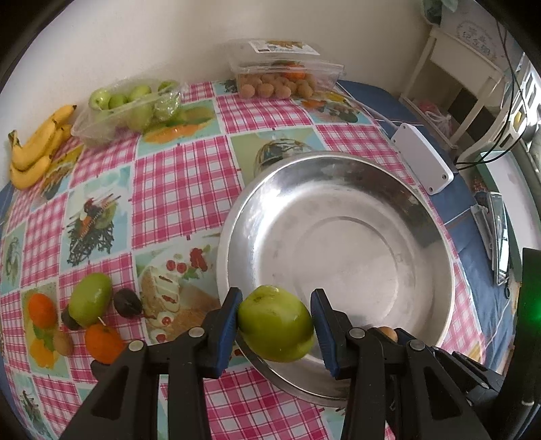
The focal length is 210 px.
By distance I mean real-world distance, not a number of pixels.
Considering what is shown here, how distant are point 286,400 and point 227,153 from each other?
0.259m

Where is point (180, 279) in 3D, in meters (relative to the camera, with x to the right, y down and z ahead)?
(-0.081, 0.036, 0.166)

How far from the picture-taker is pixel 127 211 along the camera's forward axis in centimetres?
18.4

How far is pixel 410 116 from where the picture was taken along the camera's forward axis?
355 millimetres

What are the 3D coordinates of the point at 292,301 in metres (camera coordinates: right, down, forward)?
(0.009, 0.032, 0.103)

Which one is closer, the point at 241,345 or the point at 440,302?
the point at 241,345

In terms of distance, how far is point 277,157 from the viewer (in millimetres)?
231

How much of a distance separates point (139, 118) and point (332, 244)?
0.296m

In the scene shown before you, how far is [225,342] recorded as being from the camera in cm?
7.8

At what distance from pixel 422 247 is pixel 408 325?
8.9cm

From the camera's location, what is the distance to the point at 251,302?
0.103 metres

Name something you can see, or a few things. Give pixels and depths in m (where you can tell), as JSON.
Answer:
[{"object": "dark fruit", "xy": [127, 302], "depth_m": 0.133}, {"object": "steel bowl", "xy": [338, 190], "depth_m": 0.216}, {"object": "green apple", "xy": [276, 327], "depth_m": 0.093}, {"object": "pink checked tablecloth", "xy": [179, 176], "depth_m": 0.207}, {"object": "clear clamshell box", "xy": [284, 73]}, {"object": "kiwi", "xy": [63, 344]}]

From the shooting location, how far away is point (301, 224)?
19.9cm

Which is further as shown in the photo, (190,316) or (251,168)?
(251,168)

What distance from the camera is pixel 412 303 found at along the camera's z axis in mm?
177

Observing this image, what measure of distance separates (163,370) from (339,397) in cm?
12.1

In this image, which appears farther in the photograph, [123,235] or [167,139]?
[167,139]

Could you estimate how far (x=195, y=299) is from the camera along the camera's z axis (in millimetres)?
161
